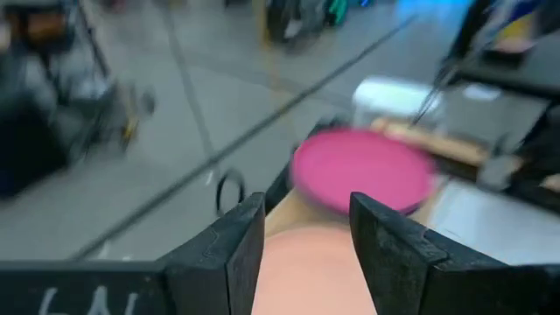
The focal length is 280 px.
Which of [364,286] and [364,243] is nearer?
[364,243]

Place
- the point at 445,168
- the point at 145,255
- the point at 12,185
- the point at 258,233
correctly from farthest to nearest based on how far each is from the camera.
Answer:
the point at 12,185 > the point at 145,255 > the point at 445,168 > the point at 258,233

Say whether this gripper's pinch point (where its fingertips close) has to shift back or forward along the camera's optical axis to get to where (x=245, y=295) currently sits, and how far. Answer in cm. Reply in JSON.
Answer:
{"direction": "back", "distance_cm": 3.4}

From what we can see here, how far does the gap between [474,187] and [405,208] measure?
435 mm

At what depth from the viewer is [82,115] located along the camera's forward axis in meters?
2.31

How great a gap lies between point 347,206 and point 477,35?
90.4cm

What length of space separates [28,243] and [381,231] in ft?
6.28

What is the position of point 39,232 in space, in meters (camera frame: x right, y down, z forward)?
(-1.275, 0.379, 1.473)

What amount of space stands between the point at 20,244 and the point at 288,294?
68.34 inches

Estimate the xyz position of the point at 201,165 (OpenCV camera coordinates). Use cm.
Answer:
(-53.5, 3.7, 187.9)

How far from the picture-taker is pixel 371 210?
0.09 meters

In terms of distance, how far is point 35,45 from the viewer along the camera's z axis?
2067mm

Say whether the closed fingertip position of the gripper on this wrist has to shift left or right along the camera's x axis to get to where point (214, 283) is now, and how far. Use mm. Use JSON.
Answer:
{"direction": "left", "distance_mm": 23}

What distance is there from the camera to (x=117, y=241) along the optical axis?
1.44 m

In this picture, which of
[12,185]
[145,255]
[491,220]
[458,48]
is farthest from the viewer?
[12,185]

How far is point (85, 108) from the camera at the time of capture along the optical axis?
2343 millimetres

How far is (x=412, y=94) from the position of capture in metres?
1.43

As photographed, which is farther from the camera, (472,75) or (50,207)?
(50,207)

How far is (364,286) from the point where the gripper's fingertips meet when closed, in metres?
0.27

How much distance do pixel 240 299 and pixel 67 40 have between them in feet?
10.27

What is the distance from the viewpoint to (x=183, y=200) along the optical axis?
1.65 meters

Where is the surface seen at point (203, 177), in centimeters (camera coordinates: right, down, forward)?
(-50.3, 10.9, 180.8)

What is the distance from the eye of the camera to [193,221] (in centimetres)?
153.8

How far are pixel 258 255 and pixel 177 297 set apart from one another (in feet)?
0.18

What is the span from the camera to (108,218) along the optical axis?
60.66 inches

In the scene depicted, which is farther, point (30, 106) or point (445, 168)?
point (30, 106)

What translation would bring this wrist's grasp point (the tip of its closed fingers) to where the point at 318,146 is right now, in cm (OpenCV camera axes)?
(4.6, -4.1, 33.8)
